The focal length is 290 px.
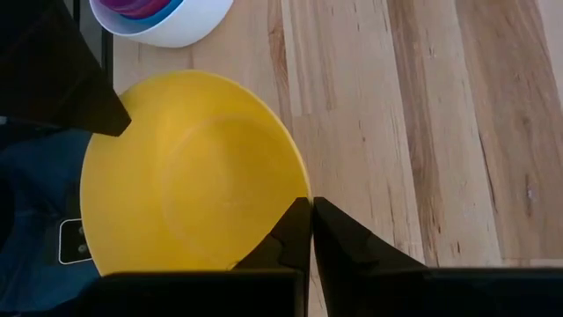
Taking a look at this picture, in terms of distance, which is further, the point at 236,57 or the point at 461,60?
the point at 236,57

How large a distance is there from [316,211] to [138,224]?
11.5cm

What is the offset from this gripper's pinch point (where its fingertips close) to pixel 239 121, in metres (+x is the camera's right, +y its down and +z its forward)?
(-0.036, -0.039, 0.044)

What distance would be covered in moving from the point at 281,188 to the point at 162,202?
75 mm

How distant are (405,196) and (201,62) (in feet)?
0.774

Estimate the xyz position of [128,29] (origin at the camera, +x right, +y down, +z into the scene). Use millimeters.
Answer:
(-147, -122, 264)

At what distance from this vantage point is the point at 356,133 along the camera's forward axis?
227mm

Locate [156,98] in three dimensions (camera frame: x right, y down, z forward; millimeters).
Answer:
(-67, -32, 145)

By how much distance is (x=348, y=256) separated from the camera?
63 millimetres

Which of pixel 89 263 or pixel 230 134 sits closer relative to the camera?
pixel 230 134

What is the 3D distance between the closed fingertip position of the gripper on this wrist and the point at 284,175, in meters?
0.040

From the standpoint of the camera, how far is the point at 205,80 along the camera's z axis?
13.5 centimetres

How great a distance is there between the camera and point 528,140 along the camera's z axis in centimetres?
18.3

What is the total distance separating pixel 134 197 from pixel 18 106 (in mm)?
75

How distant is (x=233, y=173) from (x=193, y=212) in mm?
34

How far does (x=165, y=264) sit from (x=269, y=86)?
0.566 ft

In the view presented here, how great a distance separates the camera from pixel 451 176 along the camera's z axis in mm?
198

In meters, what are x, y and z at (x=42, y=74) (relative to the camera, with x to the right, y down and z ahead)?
(-0.083, -0.029, 0.096)

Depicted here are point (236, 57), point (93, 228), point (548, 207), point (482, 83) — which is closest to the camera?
point (93, 228)

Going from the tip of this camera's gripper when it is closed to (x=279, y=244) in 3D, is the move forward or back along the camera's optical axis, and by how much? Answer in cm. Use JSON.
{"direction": "back", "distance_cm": 4.1}

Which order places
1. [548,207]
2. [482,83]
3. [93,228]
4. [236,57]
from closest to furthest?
[93,228] < [548,207] < [482,83] < [236,57]

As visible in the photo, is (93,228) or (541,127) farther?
(541,127)

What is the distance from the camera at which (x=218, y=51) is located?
0.953 ft

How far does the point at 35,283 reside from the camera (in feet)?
2.061

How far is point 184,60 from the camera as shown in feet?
1.011

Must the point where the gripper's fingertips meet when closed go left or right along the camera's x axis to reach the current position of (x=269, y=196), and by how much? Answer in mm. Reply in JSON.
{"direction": "left", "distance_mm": 20}

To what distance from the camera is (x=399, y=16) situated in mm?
223
